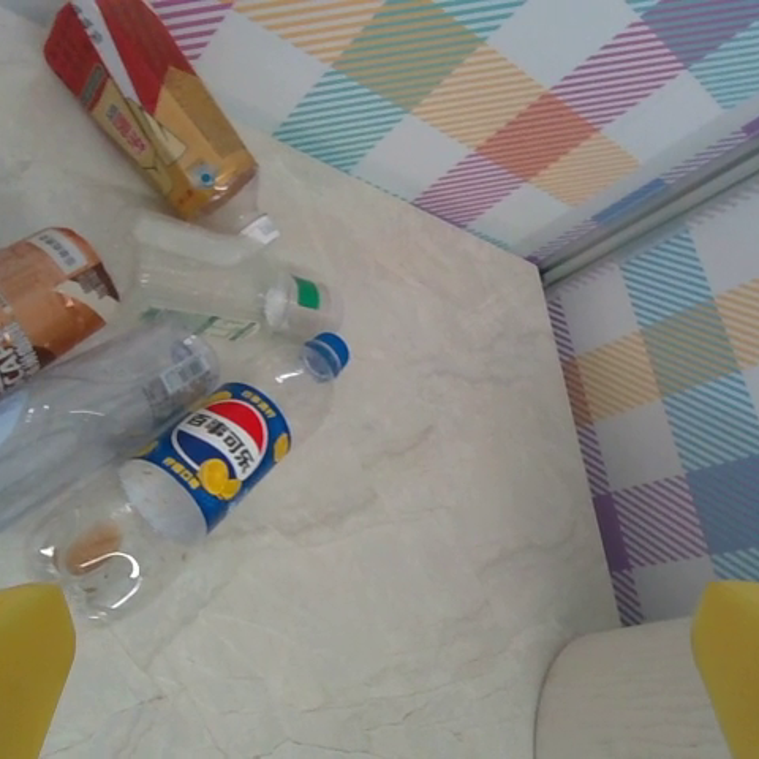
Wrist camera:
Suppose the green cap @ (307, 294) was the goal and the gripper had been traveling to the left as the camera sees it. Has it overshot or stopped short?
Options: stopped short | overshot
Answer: stopped short
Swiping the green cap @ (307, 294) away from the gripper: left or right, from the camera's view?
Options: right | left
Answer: left
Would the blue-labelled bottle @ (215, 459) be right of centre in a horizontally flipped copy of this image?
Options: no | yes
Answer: yes
